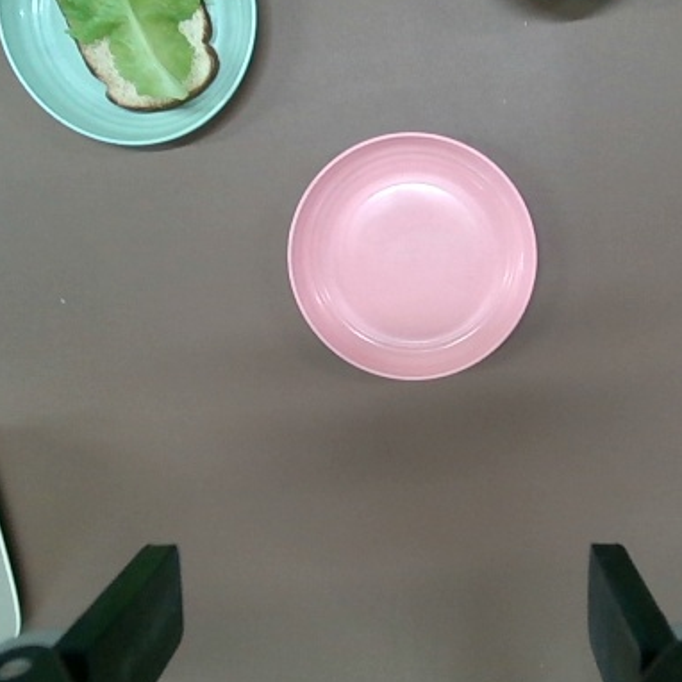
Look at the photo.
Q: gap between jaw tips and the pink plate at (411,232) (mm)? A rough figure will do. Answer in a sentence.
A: The Euclidean distance from the gripper fingertips to the pink plate at (411,232) is 419 mm.
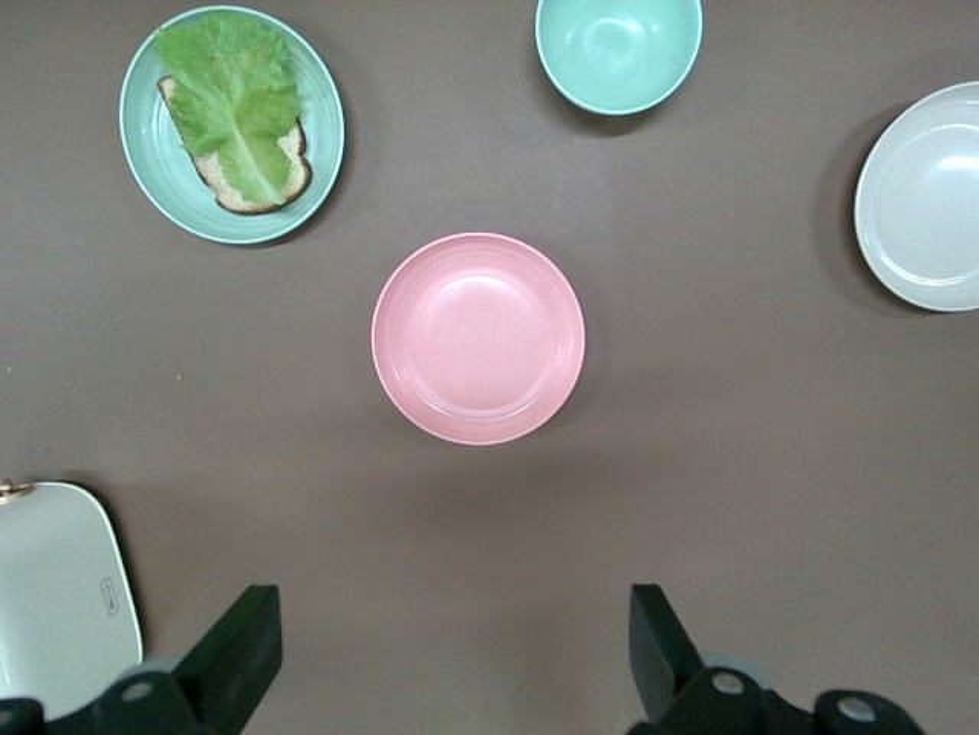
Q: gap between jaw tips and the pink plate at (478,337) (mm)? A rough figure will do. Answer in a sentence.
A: The Euclidean distance from the gripper fingertips to the pink plate at (478,337) is 416 mm.
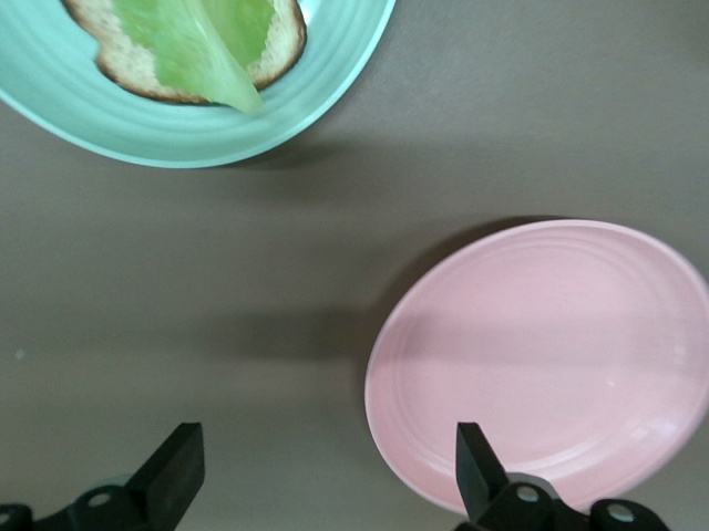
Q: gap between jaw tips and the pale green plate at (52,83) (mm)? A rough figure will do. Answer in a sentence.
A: The Euclidean distance from the gripper fingertips to the pale green plate at (52,83) is 193 mm.
